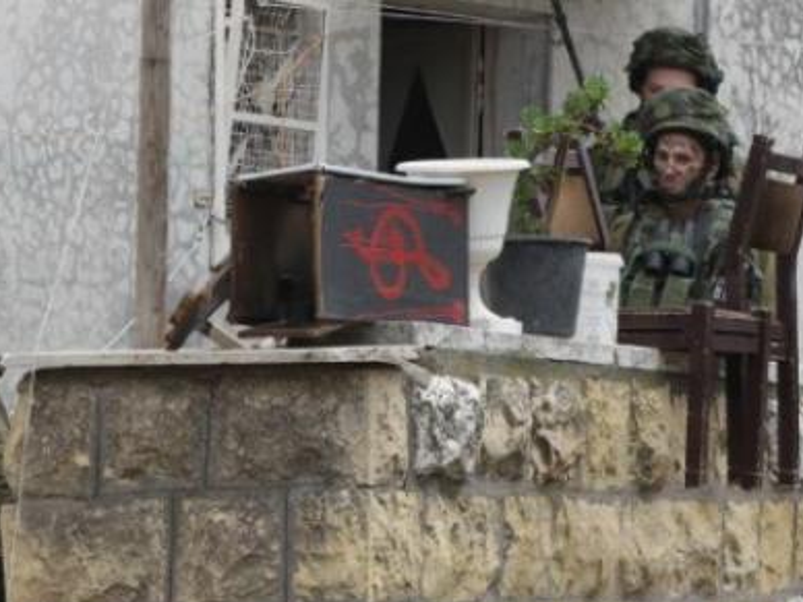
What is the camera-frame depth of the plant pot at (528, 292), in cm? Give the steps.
Edges: (482, 286), (582, 286)
Real size parallel to the image plane ≈ 23.2 cm
Size in pixels = 582 - 482 = 100 px
Focal length ≈ 5930 px
Depth = focal length × real size / size in pixels = 5930 × 23.2 / 100 = 1375.8 cm
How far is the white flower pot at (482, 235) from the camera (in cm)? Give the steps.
Edges: (479, 158), (479, 329)
Real size parallel to the image plane ≈ 37.3 cm
Size in pixels = 329 - 158 = 171 px
Depth = focal length × real size / size in pixels = 5930 × 37.3 / 171 = 1293.5 cm
